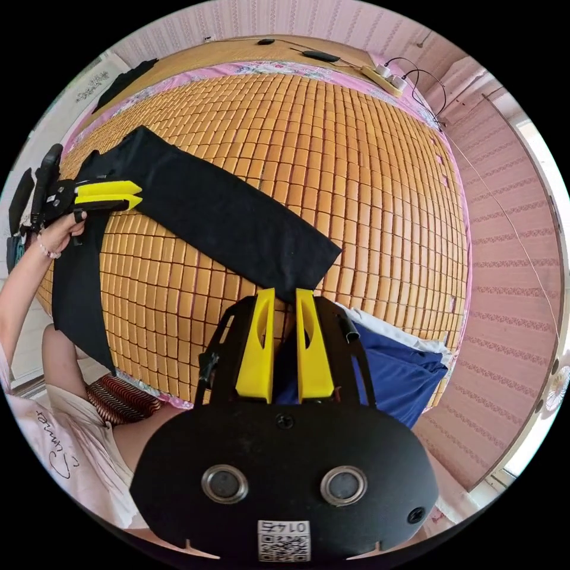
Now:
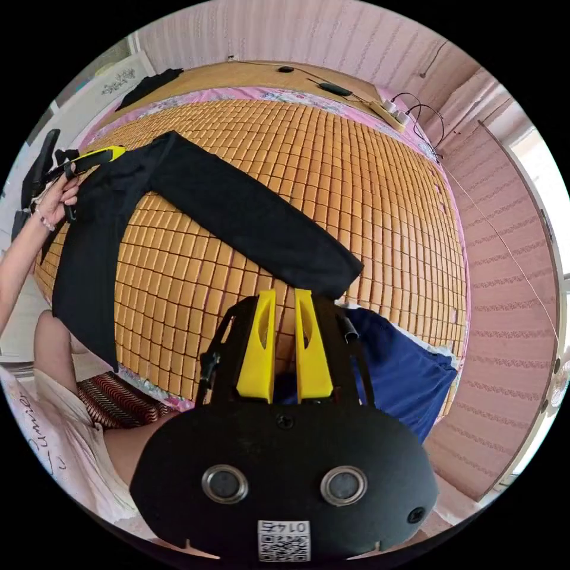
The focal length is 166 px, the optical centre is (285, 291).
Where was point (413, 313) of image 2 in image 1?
[403, 305]
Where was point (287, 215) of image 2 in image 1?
[254, 203]
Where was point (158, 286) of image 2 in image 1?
[136, 292]
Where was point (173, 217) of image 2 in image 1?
[142, 220]
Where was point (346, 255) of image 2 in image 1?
[321, 242]
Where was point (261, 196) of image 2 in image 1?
[225, 184]
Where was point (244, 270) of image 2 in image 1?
[211, 270]
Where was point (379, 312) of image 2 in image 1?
[361, 305]
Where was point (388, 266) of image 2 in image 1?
[375, 252]
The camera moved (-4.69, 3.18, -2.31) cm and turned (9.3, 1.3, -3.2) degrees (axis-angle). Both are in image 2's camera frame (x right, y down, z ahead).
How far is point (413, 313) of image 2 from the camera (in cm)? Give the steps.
In image 1: (403, 305)
Lens distortion: too large to triangulate
Estimated depth ≈ 25.8 cm
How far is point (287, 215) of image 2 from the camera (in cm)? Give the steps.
In image 1: (254, 203)
Lens distortion: too large to triangulate
Estimated depth ≈ 25.9 cm
